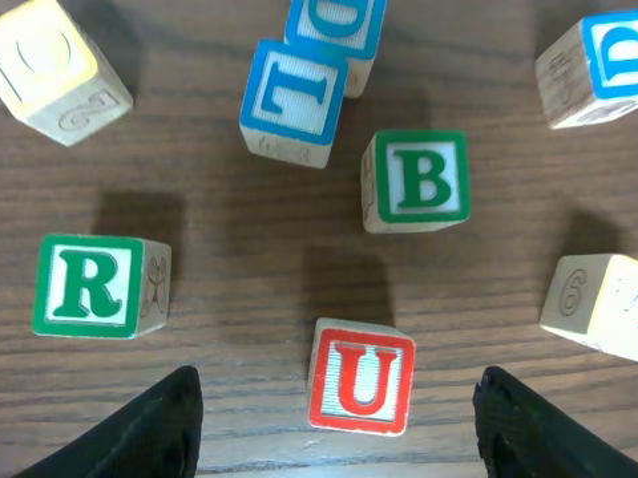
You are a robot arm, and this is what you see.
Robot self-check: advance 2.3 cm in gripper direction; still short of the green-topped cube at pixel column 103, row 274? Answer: Yes.
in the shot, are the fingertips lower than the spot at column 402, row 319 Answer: Yes.
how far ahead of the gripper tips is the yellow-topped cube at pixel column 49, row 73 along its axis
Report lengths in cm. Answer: 6.7 cm along the approach axis.
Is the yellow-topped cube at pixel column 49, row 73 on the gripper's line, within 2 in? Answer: No.
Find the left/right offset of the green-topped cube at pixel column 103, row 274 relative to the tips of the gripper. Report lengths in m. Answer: Just about 0.068 m to the left.
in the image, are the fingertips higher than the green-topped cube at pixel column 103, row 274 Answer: No.
